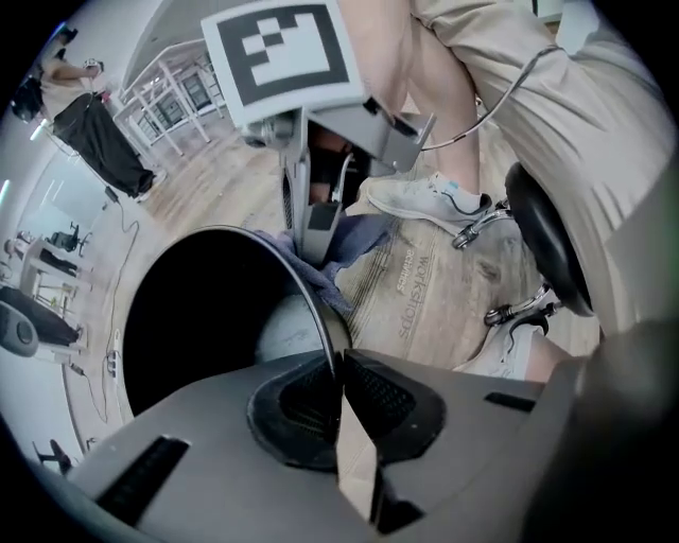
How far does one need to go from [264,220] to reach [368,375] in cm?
47.0

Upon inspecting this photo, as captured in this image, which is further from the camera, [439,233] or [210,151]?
[210,151]

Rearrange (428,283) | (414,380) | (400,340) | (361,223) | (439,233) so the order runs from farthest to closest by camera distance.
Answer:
(439,233)
(428,283)
(400,340)
(361,223)
(414,380)

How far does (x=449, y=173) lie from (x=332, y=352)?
0.388m

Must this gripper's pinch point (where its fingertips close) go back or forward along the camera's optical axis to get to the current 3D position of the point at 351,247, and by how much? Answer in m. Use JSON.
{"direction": "forward", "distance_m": 0.064}

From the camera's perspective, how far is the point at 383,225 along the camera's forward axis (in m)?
0.177

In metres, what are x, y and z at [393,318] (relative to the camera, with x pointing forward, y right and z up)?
(0.311, 0.104, -0.100)

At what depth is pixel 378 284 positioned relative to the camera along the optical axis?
13.35 inches

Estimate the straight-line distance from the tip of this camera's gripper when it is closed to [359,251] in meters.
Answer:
0.100

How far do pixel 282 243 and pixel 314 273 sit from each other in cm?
4.0

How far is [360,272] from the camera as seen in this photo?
35.3 cm

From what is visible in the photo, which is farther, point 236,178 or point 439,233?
point 236,178

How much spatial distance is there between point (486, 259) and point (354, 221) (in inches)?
15.61

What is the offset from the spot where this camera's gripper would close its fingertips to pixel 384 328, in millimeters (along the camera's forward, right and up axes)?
(195, 78, -64)

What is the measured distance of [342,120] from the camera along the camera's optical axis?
6.5cm

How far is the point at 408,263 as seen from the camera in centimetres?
35.0

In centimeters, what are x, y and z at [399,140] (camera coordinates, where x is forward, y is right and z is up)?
(10.1, 4.5, 10.1)

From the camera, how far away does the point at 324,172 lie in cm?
9.7

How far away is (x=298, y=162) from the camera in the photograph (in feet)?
0.269

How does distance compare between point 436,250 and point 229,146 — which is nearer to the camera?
point 436,250

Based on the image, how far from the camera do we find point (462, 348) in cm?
27.0

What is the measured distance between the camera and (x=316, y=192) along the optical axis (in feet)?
0.341

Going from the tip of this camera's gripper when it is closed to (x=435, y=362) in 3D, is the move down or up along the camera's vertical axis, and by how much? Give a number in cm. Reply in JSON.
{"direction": "down", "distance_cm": 13.2}

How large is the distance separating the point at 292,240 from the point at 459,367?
376 mm

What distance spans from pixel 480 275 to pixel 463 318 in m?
0.123

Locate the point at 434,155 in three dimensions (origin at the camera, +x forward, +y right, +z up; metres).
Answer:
(0.492, 0.358, 0.445)

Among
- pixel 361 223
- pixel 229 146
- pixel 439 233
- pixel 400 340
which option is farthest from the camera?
pixel 229 146
